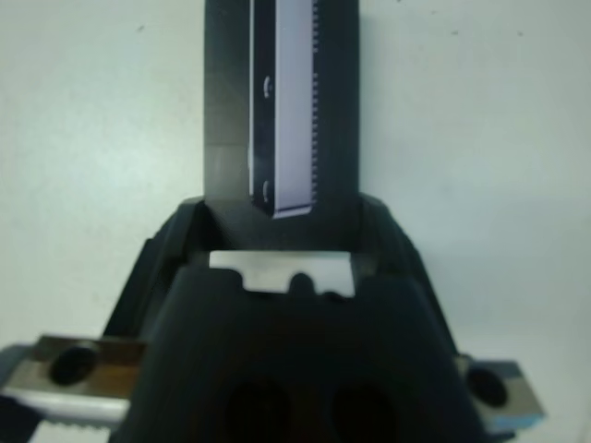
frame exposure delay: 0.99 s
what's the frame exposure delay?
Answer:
The frame exposure delay is 0.99 s.
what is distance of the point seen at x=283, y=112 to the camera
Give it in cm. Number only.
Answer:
9.8
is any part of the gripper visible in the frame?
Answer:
Yes, dark gripper parts show at the bottom of the frame.
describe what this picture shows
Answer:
A blurry wrist-camera view of a dark gripper at the bottom and a long black piece with a pale, tick-edged strip over a whitish surface.
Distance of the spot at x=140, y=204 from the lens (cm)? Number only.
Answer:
11.9
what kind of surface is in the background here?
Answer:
Plain whitish surface
